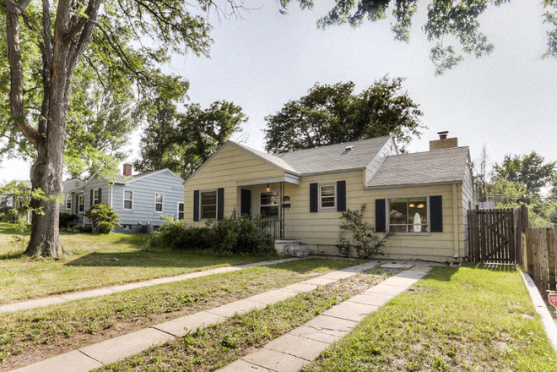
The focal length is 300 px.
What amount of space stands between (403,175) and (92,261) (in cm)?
990

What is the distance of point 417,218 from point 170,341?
879cm

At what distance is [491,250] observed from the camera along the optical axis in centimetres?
932

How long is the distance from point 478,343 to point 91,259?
30.1ft

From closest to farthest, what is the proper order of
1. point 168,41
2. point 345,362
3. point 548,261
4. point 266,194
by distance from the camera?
point 345,362
point 548,261
point 168,41
point 266,194

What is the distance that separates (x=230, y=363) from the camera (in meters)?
2.60

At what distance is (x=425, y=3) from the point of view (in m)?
3.06

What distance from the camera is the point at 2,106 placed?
8734 millimetres

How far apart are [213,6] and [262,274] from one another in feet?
22.5

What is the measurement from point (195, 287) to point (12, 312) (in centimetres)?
242

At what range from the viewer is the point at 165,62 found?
1154 centimetres

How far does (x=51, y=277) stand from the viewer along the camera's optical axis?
6121 mm

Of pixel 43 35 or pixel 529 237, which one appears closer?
pixel 529 237

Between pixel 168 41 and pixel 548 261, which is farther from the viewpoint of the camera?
pixel 168 41

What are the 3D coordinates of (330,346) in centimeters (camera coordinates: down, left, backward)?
(155, -50, -294)

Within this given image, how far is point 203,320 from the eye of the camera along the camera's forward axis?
3.66 metres

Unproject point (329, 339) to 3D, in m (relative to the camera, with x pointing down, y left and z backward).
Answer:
(1.57, -0.52, -3.12)

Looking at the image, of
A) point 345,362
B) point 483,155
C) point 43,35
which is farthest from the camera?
point 483,155

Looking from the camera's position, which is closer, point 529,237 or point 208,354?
point 208,354

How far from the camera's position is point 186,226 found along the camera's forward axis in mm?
13852

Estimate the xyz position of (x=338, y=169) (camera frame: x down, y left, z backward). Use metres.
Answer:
(-0.60, -2.21, -11.12)

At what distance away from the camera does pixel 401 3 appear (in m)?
3.03

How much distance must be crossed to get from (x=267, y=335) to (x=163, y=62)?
11.3m
